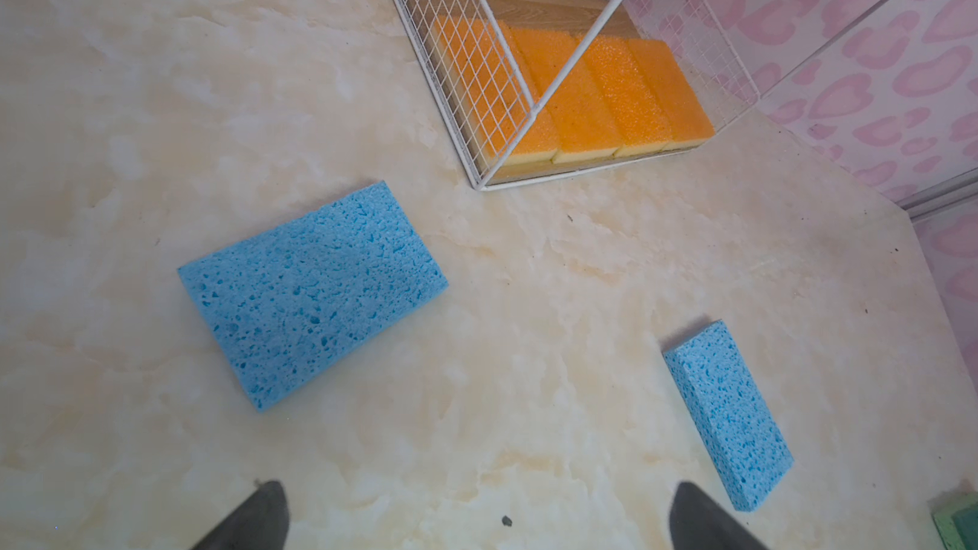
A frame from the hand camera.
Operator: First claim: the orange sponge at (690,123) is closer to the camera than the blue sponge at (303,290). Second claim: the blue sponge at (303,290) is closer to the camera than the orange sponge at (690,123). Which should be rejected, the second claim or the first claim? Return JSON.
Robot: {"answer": "the first claim"}
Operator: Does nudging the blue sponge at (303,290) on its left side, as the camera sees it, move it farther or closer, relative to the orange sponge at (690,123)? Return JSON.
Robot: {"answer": "closer"}
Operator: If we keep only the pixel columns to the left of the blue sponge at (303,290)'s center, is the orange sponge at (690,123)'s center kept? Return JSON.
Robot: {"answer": "no"}
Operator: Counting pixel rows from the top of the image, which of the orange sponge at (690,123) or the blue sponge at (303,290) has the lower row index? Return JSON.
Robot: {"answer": "the orange sponge"}
